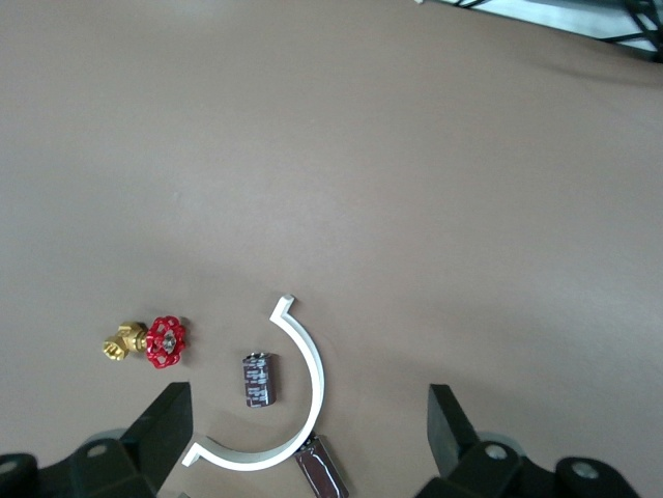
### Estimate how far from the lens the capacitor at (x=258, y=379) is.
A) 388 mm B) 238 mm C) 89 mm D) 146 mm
A)

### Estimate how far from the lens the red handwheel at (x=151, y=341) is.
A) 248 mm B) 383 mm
B)

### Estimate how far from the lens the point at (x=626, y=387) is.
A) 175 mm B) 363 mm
B)

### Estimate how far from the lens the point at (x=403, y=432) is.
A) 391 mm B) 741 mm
A)

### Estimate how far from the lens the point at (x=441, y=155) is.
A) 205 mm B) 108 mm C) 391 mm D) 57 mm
C)

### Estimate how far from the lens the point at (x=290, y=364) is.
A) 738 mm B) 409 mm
B)

